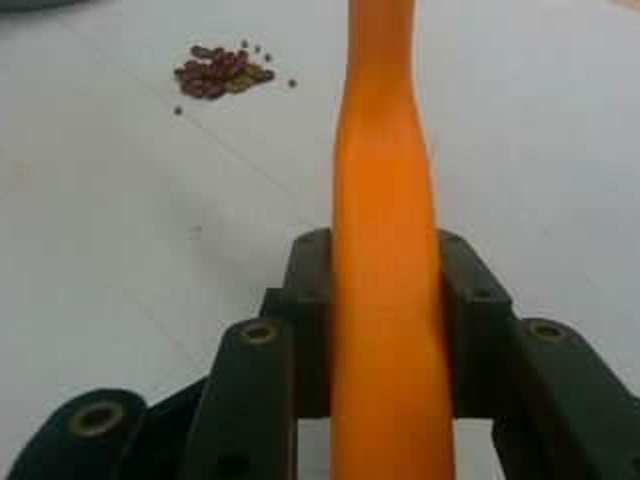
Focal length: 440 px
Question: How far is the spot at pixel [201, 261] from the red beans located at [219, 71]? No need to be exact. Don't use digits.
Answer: Six inches.

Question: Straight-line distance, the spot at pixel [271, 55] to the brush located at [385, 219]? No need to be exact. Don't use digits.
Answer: Ten inches.

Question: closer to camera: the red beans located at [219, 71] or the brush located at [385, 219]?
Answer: The brush.

